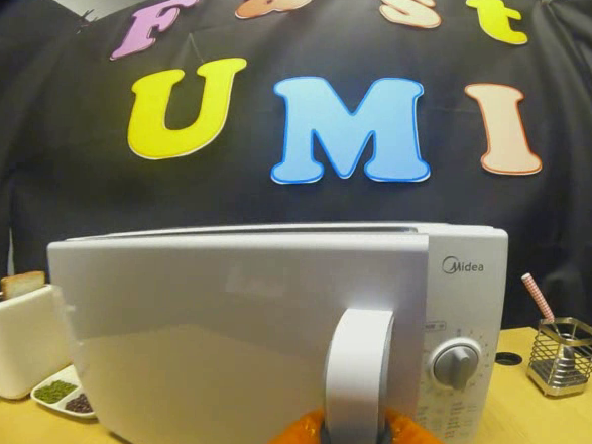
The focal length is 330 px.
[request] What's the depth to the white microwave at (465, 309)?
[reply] Close to 20.4 cm.
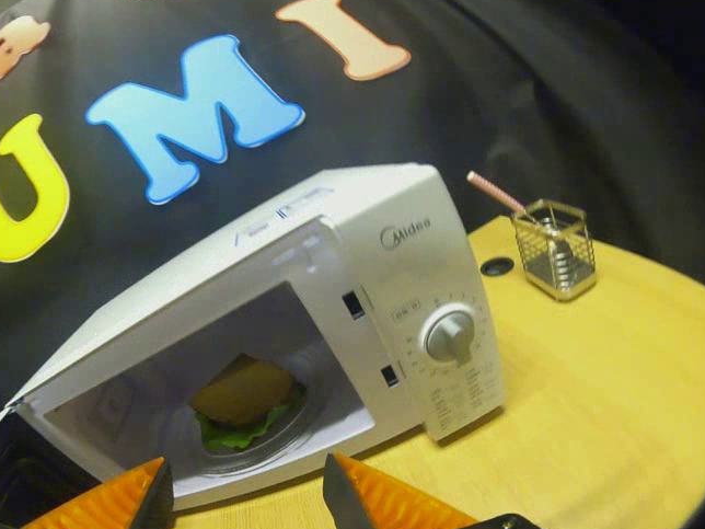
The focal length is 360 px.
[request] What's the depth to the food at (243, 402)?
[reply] Close to 33.8 cm.
